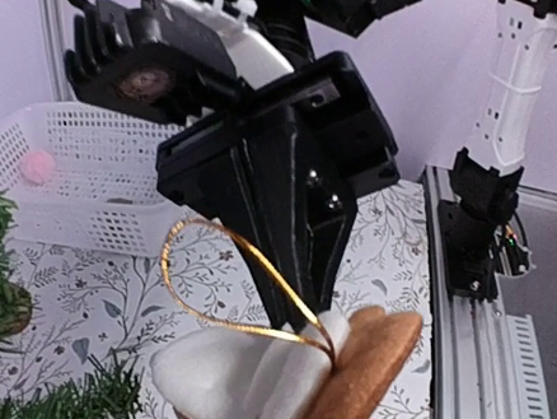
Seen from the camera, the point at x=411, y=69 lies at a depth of 0.670 meters.
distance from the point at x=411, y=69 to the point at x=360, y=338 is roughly 0.655 meters
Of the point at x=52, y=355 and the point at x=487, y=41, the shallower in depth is the point at x=52, y=355.
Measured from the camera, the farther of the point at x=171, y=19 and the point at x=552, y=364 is the point at x=552, y=364.
